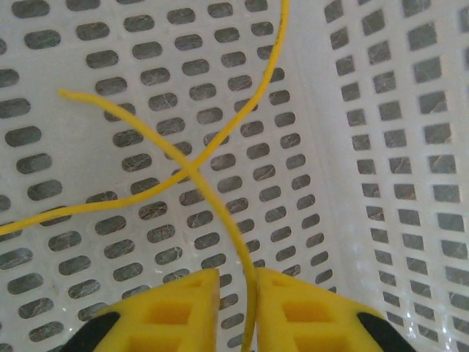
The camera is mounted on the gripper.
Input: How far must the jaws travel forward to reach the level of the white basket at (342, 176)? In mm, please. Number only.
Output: 43
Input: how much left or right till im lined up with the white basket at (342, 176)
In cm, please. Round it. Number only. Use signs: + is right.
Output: +5
